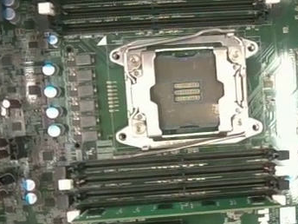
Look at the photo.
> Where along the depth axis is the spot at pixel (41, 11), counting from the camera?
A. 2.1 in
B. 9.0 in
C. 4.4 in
B
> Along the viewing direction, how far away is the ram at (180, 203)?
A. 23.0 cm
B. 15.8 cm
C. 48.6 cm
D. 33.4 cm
A
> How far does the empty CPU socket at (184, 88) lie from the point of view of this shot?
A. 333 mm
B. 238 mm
B
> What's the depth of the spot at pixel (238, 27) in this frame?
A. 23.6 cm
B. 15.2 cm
A
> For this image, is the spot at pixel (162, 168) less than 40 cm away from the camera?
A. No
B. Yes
B
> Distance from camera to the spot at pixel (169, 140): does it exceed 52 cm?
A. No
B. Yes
A
